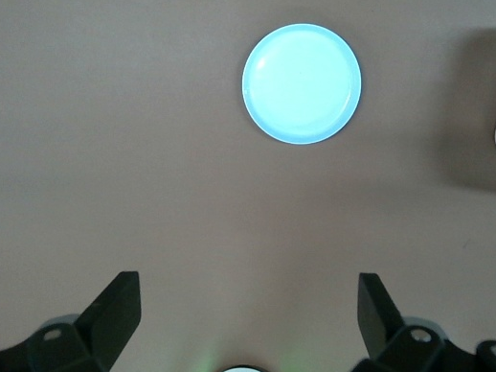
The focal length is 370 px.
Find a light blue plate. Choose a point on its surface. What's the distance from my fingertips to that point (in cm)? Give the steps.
Where the fingertips would meet: pixel (248, 294), depth: about 16.4 cm
Light blue plate: pixel (302, 72), depth: about 58.8 cm
Ahead = object depth - fingertip depth = 58.8 - 16.4 = 42.4 cm
Right of the fingertips: about 5.8 cm
Down from the fingertips: about -19.1 cm
Straight-line distance = sqrt(ahead^2 + right^2 + down^2) = sqrt(42.4^2 + 5.8^2 + (-19.1)^2) = 46.9 cm
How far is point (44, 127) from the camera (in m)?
0.630
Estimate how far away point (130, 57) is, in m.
0.602
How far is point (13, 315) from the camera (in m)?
0.702
